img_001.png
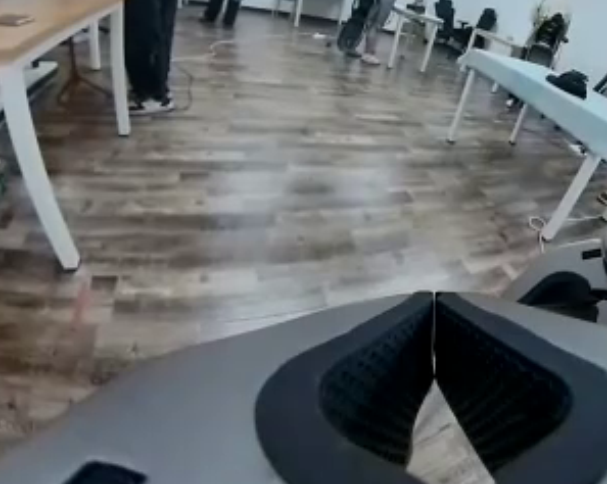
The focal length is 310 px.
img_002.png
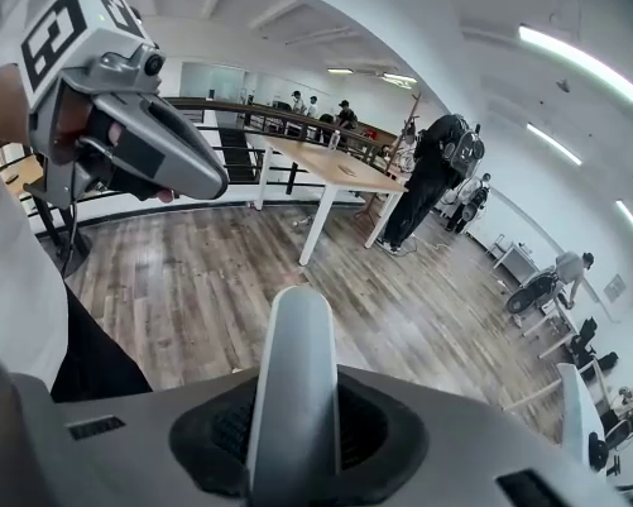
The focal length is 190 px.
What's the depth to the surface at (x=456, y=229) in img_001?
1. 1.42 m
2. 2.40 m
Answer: 1
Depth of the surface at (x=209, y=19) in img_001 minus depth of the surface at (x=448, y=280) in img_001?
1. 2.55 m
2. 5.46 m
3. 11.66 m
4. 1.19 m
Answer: 1
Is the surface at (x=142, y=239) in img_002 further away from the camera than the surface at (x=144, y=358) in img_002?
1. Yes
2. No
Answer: 1
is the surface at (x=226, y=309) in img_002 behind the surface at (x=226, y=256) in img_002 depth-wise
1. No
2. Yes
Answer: 1
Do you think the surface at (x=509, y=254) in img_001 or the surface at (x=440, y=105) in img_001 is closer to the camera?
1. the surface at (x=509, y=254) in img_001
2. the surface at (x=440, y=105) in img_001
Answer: 1
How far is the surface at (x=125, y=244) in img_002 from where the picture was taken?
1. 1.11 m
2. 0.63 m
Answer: 1
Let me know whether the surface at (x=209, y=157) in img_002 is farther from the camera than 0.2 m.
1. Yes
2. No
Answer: 2
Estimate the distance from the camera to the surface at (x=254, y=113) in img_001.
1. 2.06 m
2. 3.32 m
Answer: 1
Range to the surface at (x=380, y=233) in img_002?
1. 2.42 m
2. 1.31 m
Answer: 1
